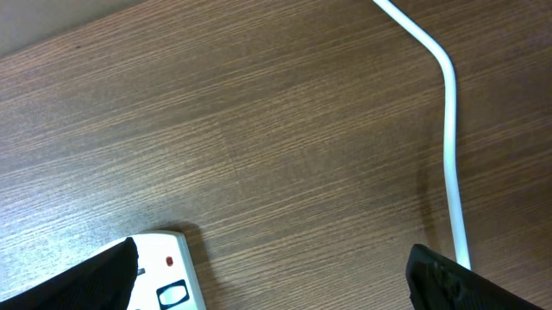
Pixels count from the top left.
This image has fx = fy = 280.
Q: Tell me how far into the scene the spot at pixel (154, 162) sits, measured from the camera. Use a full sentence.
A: From the lens, the spot at pixel (154, 162) is about 238 mm away.
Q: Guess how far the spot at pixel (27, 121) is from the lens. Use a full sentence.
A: The distance from the camera to the spot at pixel (27, 121) is 253 mm.
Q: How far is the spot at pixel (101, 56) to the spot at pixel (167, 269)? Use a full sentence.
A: A straight line from the spot at pixel (101, 56) to the spot at pixel (167, 269) would be 202 mm long.
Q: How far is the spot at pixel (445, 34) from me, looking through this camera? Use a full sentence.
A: The spot at pixel (445, 34) is at a depth of 239 mm.
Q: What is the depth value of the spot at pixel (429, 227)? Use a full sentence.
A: The spot at pixel (429, 227) has a depth from the camera of 215 mm.
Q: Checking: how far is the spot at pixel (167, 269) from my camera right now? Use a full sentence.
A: The z-distance from the camera to the spot at pixel (167, 269) is 203 mm.
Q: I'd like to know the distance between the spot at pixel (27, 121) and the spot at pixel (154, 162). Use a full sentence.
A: Taking depth into account, the spot at pixel (27, 121) and the spot at pixel (154, 162) are 129 mm apart.
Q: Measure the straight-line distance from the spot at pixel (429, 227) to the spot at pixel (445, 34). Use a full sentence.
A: As the crow flies, the spot at pixel (429, 227) to the spot at pixel (445, 34) is 164 mm.
